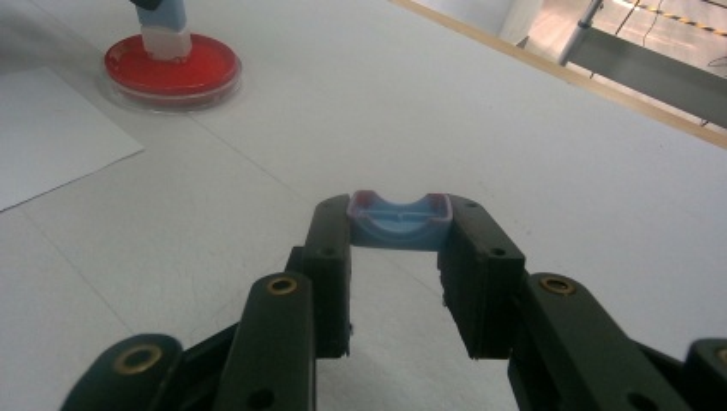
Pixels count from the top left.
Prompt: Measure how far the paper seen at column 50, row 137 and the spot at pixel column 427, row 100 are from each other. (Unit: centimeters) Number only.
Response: 23.2

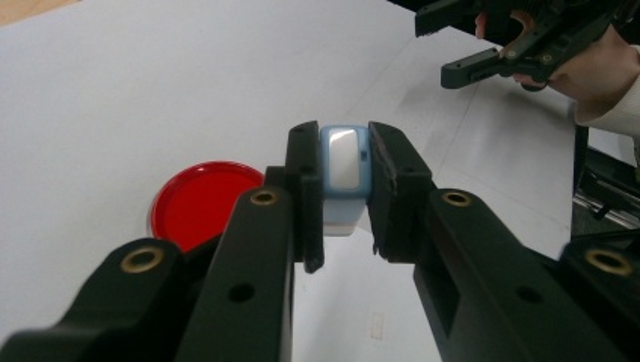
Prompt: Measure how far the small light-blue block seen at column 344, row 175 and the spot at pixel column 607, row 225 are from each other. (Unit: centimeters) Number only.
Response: 163.7

